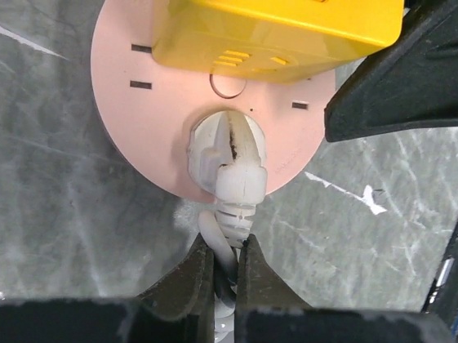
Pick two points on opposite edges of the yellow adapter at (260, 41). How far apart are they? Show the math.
Physical size ~ 7.3 cm
Edges: (153, 41), (394, 41)
Apparent size = 394 - 153 = 241 px
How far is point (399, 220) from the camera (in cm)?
27.5
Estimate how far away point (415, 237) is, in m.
0.292
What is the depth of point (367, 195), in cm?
24.9
